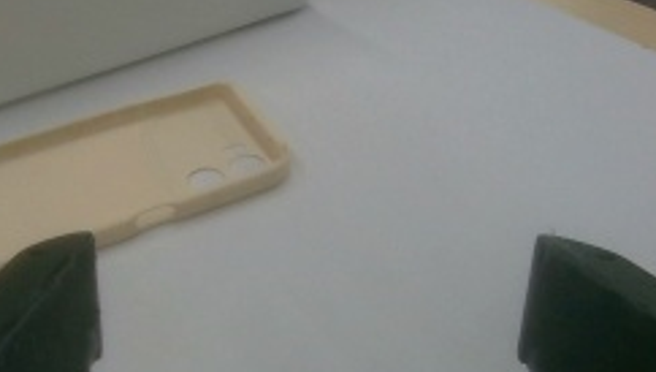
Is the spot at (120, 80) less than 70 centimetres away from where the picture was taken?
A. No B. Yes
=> B.
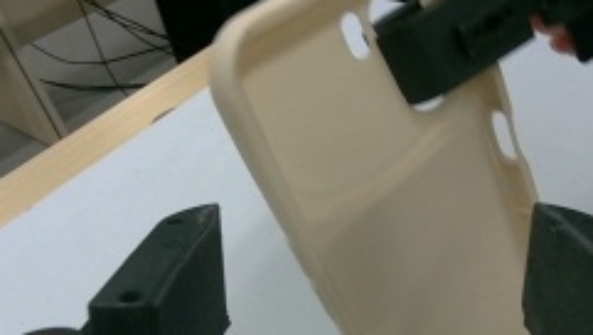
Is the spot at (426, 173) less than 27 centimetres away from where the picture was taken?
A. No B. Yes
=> B.
